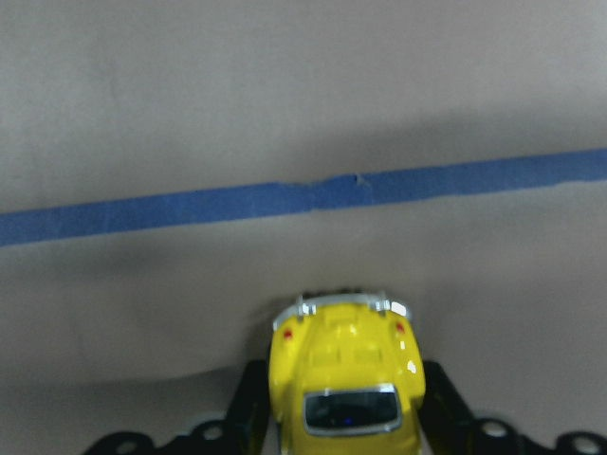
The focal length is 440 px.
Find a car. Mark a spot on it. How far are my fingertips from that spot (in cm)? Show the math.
Where the fingertips would meet: pixel (340, 386), depth ≈ 16.0 cm
Car: pixel (346, 378), depth ≈ 12.7 cm
Ahead = object depth - fingertip depth = 12.7 - 16.0 = -3.3 cm
Right of the fingertips ≈ -0.1 cm
Down from the fingertips ≈ -1.5 cm
Total distance = sqrt(ahead^2 + right^2 + down^2) = sqrt((-3.3)^2 + (-0.1)^2 + (-1.5)^2) = 3.6 cm
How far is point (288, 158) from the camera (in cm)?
13.9
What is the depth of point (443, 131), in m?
0.14
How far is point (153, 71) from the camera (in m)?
0.13
